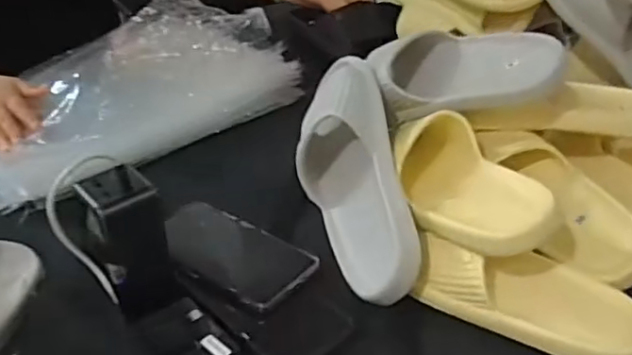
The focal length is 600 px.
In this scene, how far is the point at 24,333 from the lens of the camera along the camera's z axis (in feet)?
1.537

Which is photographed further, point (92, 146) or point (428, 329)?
point (92, 146)

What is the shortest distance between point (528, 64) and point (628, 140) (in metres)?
0.166

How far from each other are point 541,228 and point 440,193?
0.416 feet

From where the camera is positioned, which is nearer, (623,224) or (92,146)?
(623,224)

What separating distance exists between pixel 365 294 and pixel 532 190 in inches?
6.44

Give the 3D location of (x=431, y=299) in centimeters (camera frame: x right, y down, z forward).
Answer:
(9.9, 10.5, 51.8)

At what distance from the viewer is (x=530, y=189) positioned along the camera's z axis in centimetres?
48.7

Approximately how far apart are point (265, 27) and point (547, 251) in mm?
492

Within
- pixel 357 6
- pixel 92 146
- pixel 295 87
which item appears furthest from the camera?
pixel 357 6

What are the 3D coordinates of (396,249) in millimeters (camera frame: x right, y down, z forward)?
(67, 60, 502)

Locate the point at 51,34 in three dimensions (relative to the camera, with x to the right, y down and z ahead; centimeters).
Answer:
(-50.4, -27.2, 114.8)

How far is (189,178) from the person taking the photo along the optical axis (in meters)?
0.675

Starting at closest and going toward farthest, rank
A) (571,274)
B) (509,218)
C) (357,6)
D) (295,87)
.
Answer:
(509,218) → (571,274) → (295,87) → (357,6)

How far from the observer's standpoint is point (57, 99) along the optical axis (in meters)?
0.812

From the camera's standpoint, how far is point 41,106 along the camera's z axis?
81.0cm

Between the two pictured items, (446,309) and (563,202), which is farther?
(563,202)

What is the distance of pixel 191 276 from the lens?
0.526 metres

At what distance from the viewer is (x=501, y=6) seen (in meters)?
0.836

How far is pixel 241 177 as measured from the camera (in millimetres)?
692

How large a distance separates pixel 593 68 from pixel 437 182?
1.434ft

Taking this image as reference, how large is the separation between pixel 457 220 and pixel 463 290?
5.9cm

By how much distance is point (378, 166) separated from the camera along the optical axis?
0.540 meters
